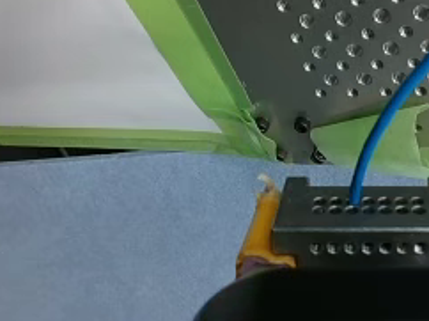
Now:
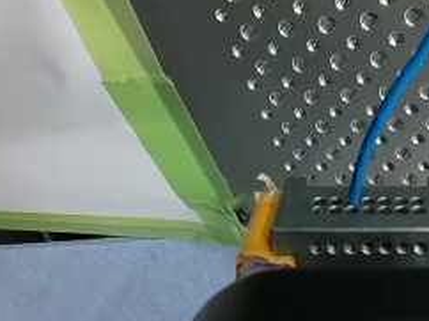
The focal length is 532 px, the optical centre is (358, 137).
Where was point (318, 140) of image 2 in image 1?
[338, 34]
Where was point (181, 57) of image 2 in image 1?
out of view
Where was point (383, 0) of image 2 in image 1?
out of view
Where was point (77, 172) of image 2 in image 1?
[91, 80]
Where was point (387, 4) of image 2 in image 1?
out of view
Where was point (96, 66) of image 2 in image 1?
out of view
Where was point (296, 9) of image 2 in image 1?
out of view
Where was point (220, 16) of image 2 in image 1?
out of view
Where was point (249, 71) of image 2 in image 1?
out of view
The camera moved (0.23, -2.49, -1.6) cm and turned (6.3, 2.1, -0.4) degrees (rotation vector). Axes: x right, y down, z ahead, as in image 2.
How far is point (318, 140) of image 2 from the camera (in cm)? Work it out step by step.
Match in image 1: (338, 34)
Lens distortion: small
Without the rotation = (338, 34) rotated by (-6.3, -2.1, 0.4) degrees = (319, 93)
Parallax in y = 93 - 140 = -47 px
Pixels from centre = 93 - 137 = -44 px
Depth = (focal length * move down - pixels from centre * move ahead) / parallax = (532 * (-2.49) - (-44) * (-1.6)) / (-47) = (-1324.68 - 70.4) / (-47) = -1395.08 / (-47) = 29.7 cm
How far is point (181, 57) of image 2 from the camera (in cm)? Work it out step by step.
Match in image 1: out of view, so can't triangulate
Estimated depth ~ 27.8 cm
